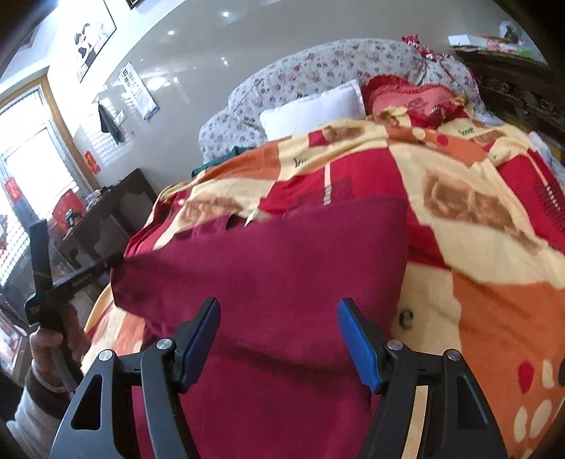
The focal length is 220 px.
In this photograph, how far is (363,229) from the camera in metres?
0.183

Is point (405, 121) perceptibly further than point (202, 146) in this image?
No

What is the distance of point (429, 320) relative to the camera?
142mm

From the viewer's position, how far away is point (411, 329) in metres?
0.144

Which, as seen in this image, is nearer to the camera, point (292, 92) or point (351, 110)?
point (351, 110)

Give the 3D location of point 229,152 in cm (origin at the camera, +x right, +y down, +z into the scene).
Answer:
(-21.9, -40.3, 89.0)

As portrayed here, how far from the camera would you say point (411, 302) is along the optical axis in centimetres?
15.6

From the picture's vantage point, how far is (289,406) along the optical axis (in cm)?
14.7

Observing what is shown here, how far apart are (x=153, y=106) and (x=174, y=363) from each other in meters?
1.678

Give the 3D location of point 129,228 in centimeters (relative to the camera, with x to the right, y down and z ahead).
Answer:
(-170.9, -16.4, 206.0)

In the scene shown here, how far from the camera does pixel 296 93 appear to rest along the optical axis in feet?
2.290

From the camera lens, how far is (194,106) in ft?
3.594

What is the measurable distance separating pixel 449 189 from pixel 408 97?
1.695 feet

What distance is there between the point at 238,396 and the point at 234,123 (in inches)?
38.48

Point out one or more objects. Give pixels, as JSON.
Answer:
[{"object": "garment", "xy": [282, 269]}]

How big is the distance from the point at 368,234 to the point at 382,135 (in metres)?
0.305

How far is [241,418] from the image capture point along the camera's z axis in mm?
153

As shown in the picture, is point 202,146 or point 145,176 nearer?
point 202,146
